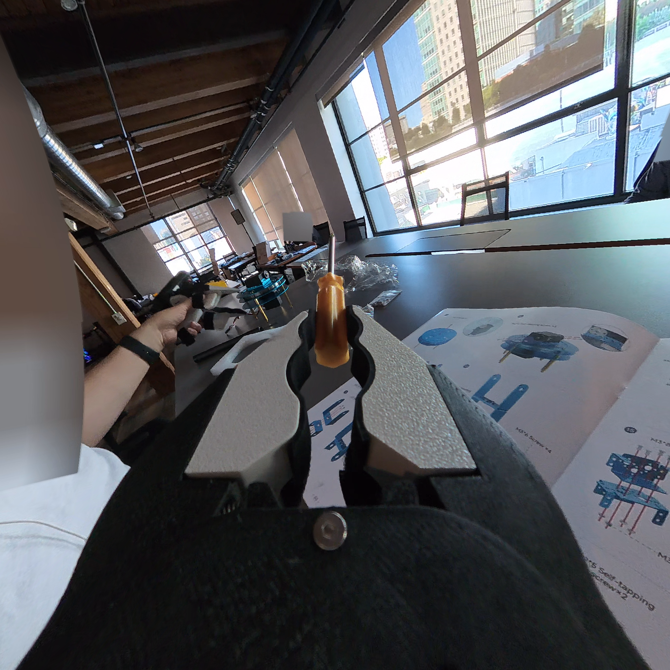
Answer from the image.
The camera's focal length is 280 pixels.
(1) Determine whether the blue assembly @ 262,290 is located at a distance greater than 900 millimeters from the camera. Write 1 for yes and 0 for no.
Solution: 0
(2) What distance is the open instruction booklet @ 526,380 from the camera at? In millimeters, please.
Solution: 216 millimeters
(3) i need the depth for point 126,314
In millimeters, please.
Solution: 3182 millimeters
(4) How far off is point 639,556 from whoever took this picture? In millimeters, please.
Solution: 127 millimeters
(5) Is point 175,7 more than 4700 millimeters from where the picture was taken? Write 1 for yes and 0 for no.
Solution: 0
